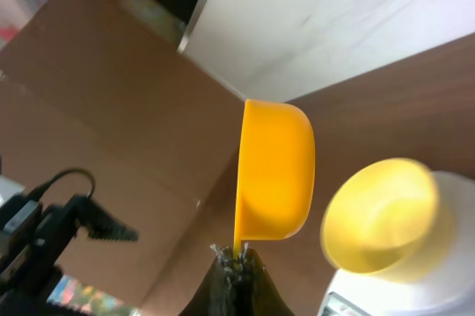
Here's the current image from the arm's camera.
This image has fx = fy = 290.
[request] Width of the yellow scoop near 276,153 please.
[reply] 2.6 centimetres
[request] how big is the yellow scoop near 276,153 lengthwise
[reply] 5.0 centimetres
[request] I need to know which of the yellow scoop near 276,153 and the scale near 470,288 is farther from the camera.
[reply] the scale
